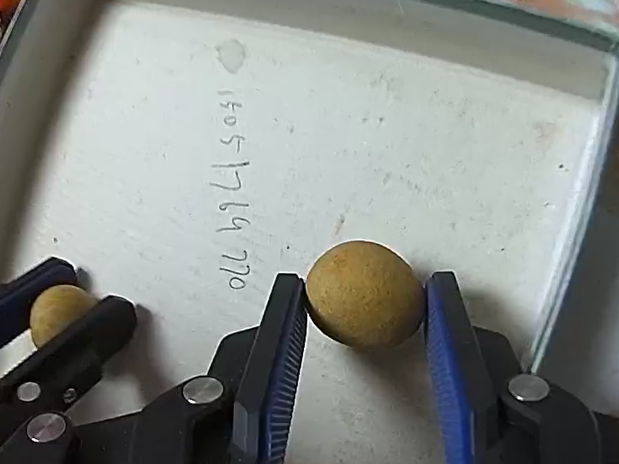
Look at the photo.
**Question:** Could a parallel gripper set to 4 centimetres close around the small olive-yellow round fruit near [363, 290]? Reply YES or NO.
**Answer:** YES.

